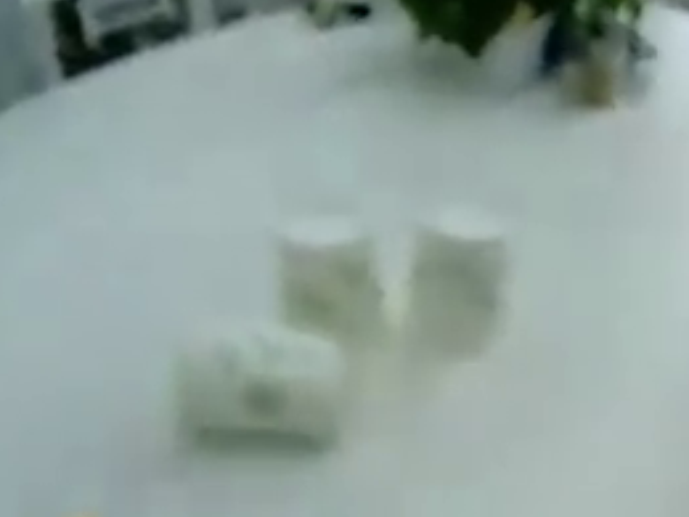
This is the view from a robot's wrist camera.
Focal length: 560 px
The range from the camera to the white table at <41, 300> is 41.4 cm.
Between the point at <11, 420> and the point at <226, 205>, the one more in the foreground is the point at <11, 420>.
The white table at <41, 300> lies at a distance from the point at <6, 353> of about 6.0 cm.
The z-distance from the camera to the point at <6, 353> is 36.5 cm.
From where the picture was taken, the point at <544, 192> is about 51.7 cm away.
The point at <321, 375> sits 27.9 cm from the camera.
